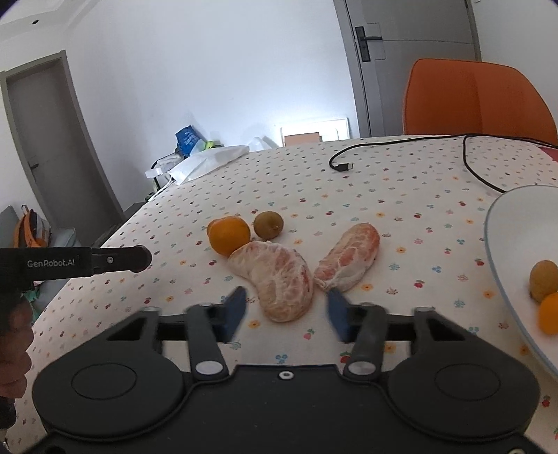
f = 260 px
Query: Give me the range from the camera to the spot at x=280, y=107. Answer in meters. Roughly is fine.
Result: 1.6 meters
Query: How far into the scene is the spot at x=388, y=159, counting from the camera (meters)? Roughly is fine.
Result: 0.4 meters
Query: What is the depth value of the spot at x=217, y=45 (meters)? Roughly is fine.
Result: 1.4 meters
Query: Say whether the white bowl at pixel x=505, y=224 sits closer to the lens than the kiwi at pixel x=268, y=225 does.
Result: yep
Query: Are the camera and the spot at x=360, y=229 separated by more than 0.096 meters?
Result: yep
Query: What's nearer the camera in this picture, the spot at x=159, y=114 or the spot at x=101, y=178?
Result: the spot at x=159, y=114
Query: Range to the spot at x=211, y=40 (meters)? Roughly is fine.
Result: 1.4 meters
